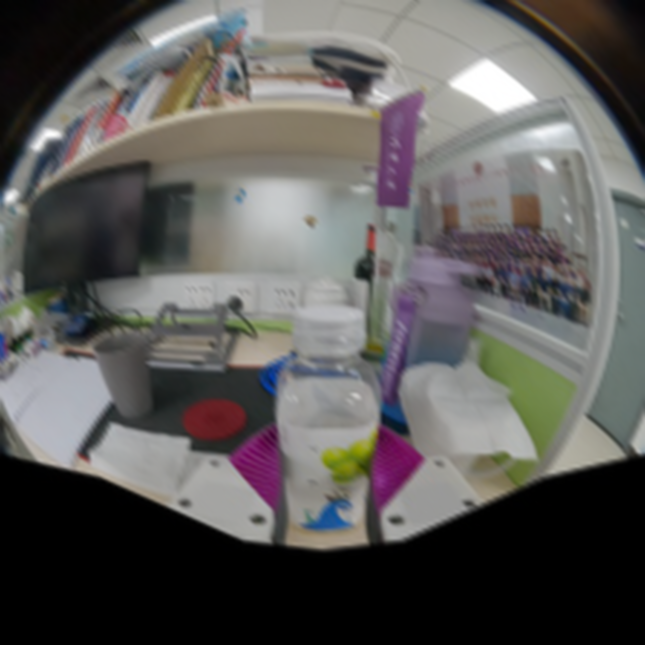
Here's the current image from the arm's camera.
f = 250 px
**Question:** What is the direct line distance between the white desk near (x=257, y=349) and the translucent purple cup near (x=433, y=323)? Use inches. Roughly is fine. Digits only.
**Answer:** 15

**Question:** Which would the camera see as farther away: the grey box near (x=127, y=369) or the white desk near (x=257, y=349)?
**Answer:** white desk

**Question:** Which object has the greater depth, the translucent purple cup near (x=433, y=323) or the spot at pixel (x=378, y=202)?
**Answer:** spot at pixel (x=378, y=202)

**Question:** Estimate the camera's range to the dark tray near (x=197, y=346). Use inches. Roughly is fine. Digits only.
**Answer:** 20

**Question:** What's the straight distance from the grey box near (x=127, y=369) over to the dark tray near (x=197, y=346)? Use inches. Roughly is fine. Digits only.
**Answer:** 11

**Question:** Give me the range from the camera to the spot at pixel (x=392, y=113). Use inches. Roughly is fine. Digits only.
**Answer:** 11

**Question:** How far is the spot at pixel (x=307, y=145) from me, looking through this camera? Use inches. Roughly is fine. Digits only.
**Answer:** 19

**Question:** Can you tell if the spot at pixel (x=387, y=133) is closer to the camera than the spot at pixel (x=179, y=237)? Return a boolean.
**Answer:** true

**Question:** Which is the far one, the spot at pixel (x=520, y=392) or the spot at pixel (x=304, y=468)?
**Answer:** spot at pixel (x=520, y=392)

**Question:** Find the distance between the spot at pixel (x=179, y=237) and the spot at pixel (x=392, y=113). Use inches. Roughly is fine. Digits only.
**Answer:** 23

